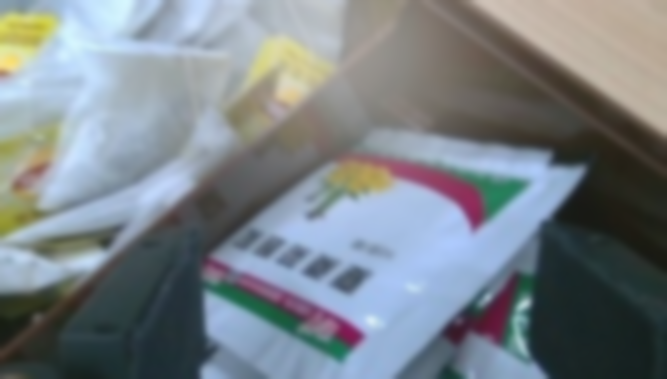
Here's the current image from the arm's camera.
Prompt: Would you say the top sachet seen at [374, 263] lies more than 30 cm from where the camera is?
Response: No

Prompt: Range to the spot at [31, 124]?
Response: Roughly 13.1 cm

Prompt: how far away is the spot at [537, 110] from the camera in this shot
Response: Roughly 13.7 cm

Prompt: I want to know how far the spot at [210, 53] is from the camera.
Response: Roughly 14.5 cm

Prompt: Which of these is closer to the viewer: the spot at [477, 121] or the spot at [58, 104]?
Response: The spot at [58, 104]

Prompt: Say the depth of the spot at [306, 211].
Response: Roughly 14.5 cm

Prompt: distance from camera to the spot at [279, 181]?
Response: Roughly 15.0 cm

